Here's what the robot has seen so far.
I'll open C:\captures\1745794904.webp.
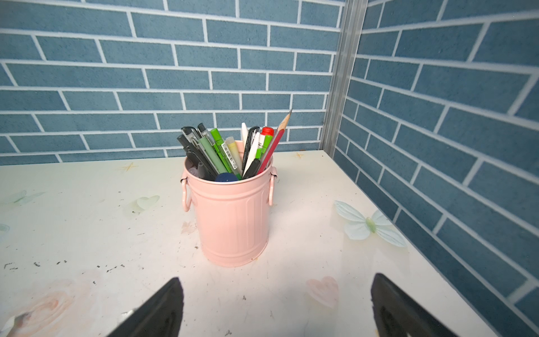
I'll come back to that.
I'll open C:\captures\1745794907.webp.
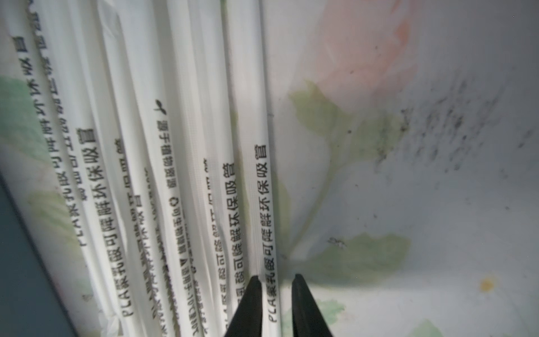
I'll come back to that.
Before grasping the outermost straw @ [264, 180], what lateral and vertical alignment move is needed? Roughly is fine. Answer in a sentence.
To line the gripper up with the outermost straw @ [264, 180], it should move 0 centimeters to the left and 4 centimeters up.
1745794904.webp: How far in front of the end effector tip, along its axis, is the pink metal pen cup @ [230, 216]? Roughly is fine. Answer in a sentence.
The fingertips would draw even with the pink metal pen cup @ [230, 216] after a forward move of 9 centimeters.
